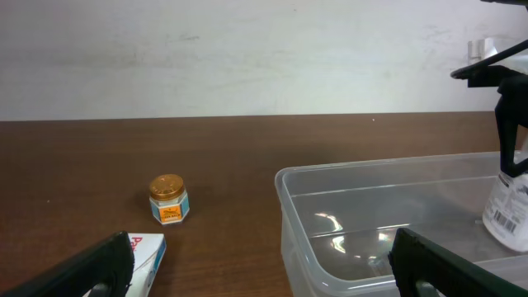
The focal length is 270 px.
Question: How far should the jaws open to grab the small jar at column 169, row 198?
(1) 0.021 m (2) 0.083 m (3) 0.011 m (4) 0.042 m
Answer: (4) 0.042 m

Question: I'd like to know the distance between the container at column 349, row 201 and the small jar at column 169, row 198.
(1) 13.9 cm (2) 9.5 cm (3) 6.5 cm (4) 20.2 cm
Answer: (4) 20.2 cm

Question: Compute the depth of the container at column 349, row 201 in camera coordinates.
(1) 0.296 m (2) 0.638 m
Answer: (1) 0.296 m

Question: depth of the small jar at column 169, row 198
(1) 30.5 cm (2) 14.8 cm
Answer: (1) 30.5 cm

